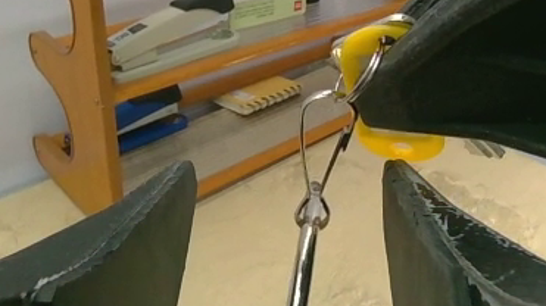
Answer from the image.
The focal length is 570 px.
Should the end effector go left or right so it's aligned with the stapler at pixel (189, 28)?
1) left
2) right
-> 1) left
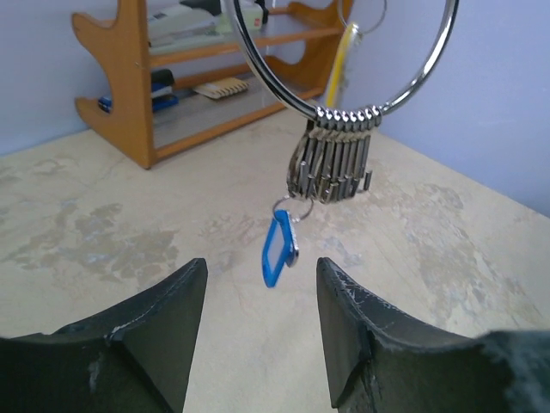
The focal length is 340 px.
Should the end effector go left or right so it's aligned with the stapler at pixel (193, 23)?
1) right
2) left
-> 2) left
